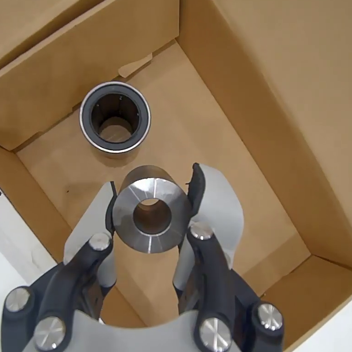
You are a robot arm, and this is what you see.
[request] Which is at less depth: the spot at x=236, y=88 or the round bore at pixel x=150, y=221? Reply in plain English.
[reply] That's the round bore at pixel x=150, y=221.
[request] Estimate the camera's range to the spot at x=214, y=235. A rough figure will do. Reply in plain English.
[reply] It's about 3 inches away.
[request] the depth at the spot at x=205, y=285? A rough figure will do. Reply in plain English.
[reply] Roughly 3 inches.
[request] Which is further into the scene, the spot at x=295, y=38 or the spot at x=242, y=139? Reply in plain English.
[reply] The spot at x=242, y=139 is farther.
[request] how far away is the spot at x=205, y=285 from the round bore at pixel x=150, y=221
A rough figure will do. Reply in plain English.
[reply] Somewhere around 2 inches.
[request] Checking: how far is the spot at x=221, y=166 from my camera right now? A rough figure will do. Reply in plain English.
[reply] Approximately 9 inches.
